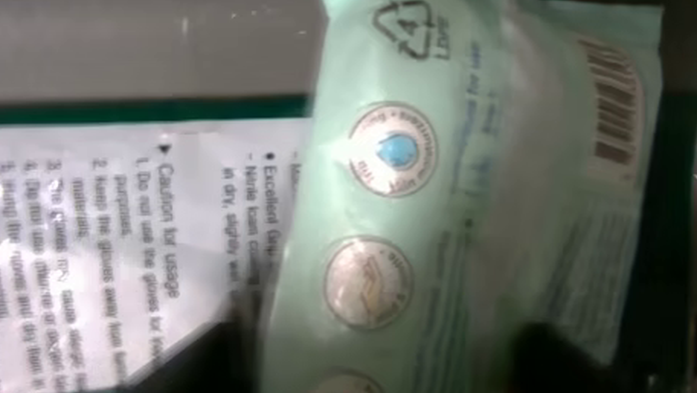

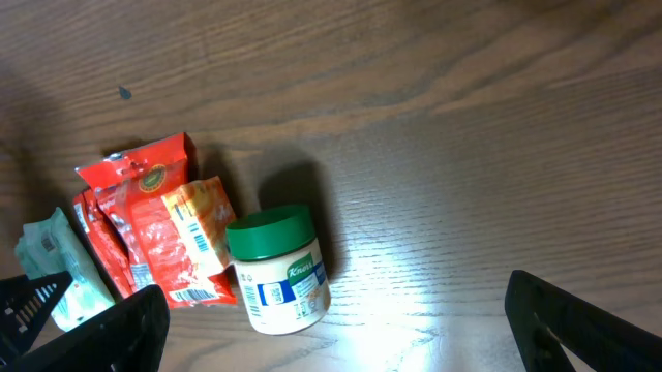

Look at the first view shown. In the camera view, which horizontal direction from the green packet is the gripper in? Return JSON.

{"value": "left"}

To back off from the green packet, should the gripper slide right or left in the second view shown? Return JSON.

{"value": "right"}

